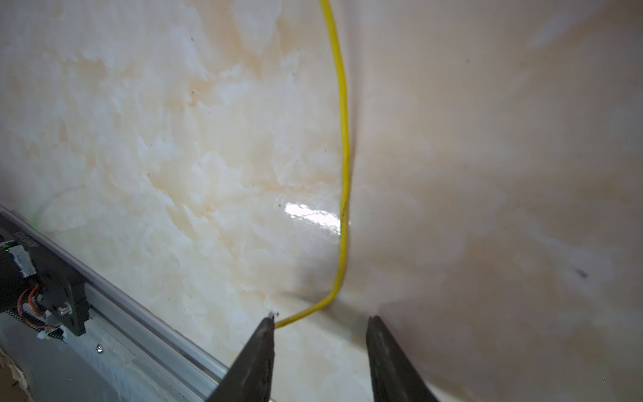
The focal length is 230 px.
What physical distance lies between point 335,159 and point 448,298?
6.5 centimetres

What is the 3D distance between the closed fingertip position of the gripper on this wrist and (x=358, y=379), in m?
0.040

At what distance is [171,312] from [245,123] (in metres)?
0.149

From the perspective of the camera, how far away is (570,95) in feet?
0.196

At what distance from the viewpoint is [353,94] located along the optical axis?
0.082 metres

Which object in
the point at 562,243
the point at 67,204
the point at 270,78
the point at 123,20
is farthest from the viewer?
the point at 67,204

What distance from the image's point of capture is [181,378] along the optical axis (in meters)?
0.184

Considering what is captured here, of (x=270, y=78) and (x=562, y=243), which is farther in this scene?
(x=270, y=78)

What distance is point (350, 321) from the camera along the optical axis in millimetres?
104

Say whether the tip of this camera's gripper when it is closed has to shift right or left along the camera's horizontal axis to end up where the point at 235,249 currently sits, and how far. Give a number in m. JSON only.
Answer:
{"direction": "left", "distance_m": 0.045}

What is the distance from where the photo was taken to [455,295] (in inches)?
3.25

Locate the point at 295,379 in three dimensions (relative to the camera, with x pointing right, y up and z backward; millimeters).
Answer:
(-14, -95, -128)

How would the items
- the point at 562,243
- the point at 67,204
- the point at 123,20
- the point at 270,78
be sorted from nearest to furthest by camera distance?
the point at 562,243 < the point at 270,78 < the point at 123,20 < the point at 67,204

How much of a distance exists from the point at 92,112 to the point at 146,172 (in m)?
0.059

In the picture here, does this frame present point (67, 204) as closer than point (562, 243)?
No

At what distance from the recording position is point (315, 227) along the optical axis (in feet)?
0.330

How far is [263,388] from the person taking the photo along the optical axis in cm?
8.1

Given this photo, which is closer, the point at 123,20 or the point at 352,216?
the point at 352,216

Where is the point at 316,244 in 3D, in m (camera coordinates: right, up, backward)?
(-0.002, -0.018, -0.102)

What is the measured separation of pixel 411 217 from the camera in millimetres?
83

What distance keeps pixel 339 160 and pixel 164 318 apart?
0.183 metres

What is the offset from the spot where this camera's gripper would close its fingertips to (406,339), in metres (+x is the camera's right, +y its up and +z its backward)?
(0.037, -0.003, 0.000)

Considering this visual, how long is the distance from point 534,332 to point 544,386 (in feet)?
0.065

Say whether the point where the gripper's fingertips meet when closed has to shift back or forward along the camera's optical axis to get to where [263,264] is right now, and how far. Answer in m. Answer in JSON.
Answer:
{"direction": "forward", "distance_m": 0.024}

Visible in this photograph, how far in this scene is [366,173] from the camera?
0.086 meters

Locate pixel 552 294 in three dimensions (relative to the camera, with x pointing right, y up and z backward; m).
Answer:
(0.073, -0.027, -0.071)

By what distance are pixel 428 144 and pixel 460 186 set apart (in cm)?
1.7
